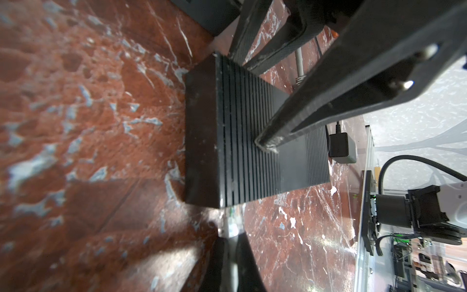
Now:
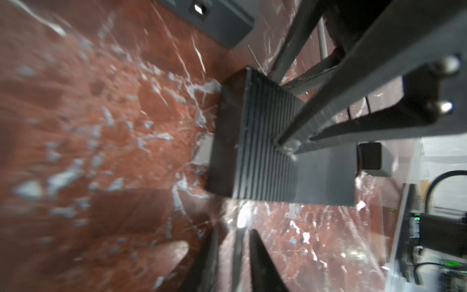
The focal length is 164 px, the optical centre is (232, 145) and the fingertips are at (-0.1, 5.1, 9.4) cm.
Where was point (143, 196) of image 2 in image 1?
[132, 188]
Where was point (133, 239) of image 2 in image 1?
[123, 236]
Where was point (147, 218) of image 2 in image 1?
[137, 212]
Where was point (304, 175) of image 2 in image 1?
[286, 163]
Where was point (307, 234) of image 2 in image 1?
[293, 219]
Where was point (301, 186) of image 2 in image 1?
[285, 175]
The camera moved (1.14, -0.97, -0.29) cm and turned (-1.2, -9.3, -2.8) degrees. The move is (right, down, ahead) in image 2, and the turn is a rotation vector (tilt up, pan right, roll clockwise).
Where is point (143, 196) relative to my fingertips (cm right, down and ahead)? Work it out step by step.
Match in image 1: (132, 188)
Lens distortion: small
Without the rotation = (132, 188) rotated by (1.2, 9.3, 2.8) degrees = (164, 177)
Parallax in x = 164 − 143 = 21 px
Pixels from centre = 164 − 232 = -68 px
Depth = (focal length × move right − pixels from centre × move ahead) / parallax = (164 × 1.14 − (-68) × (-0.29)) / 21 = (186.96 − 19.72) / 21 = 167.24 / 21 = 8.0 cm
Right of the camera ≈ -4.3 cm
Down from the camera ≈ 2.3 cm
Offset = (right, down, depth) − fingertips = (-4.3, 2.3, 8.0) − (-0.1, 5.1, 9.4) = (-4.2, -2.8, -1.4) cm
Between the fingers? no
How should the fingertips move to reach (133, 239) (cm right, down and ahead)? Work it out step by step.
Match in image 1: (123, 236)
Lens distortion: small
Without the rotation = (123, 236) rotated by (1.2, 9.3, 2.8) degrees = (155, 220)
Parallax in x = 155 − 133 = 22 px
Pixels from centre = 155 − 232 = -77 px
Depth = (focal length × move right − pixels from centre × move ahead) / parallax = (164 × 1.14 − (-77) × (-0.29)) / 22 = (186.96 − 22.33) / 22 = 164.63 / 22 = 7.5 cm
Right of the camera ≈ -4.5 cm
Down from the camera ≈ 4.0 cm
Offset = (right, down, depth) − fingertips = (-4.5, 4.0, 7.5) − (-0.1, 5.1, 9.4) = (-4.4, -1.1, -1.9) cm
Between the fingers? no
